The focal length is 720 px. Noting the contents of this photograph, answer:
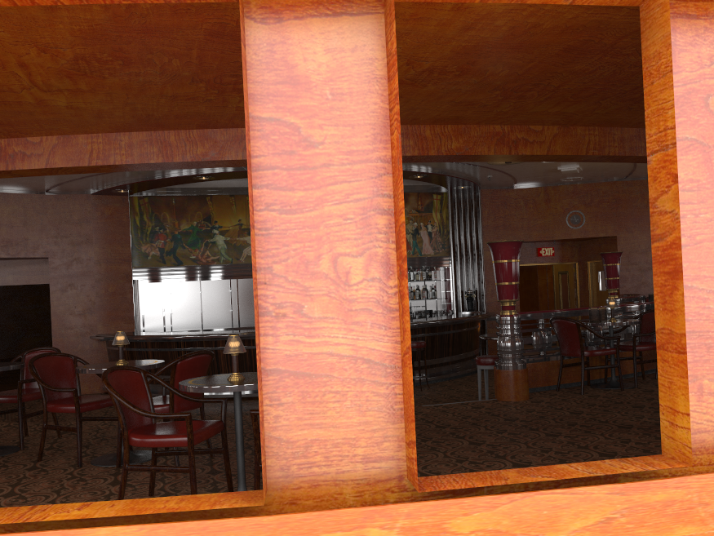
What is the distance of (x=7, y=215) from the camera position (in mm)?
12460

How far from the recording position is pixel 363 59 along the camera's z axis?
2.19 meters

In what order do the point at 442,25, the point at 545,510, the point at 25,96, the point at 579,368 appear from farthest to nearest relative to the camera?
the point at 579,368 > the point at 25,96 > the point at 442,25 > the point at 545,510

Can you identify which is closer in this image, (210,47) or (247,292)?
(210,47)

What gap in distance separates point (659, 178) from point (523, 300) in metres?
16.8

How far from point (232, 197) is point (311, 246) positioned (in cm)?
1206

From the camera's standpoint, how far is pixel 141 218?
13528mm

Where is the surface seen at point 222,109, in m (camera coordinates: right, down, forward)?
(-0.76, -0.90, 4.15)

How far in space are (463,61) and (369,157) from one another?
1506 millimetres

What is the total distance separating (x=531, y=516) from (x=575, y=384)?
20.9 ft

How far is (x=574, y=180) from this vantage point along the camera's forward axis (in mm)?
14518

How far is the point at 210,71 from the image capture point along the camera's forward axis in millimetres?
3442

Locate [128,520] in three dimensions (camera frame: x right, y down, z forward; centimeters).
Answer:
(-66, 73, 209)

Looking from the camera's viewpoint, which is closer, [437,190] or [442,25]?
[442,25]

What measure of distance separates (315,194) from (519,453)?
345 centimetres

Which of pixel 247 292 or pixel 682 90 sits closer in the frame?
pixel 682 90

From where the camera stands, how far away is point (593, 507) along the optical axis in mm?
2004

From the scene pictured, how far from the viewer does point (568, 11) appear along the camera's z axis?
2.88 metres

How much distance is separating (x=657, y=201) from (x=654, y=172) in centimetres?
9

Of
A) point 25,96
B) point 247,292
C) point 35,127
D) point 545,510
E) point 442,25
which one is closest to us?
point 545,510

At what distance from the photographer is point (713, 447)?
2312 millimetres

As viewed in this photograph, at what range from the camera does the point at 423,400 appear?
1011 centimetres

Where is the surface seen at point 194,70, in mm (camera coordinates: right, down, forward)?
(-756, -920, 3420)
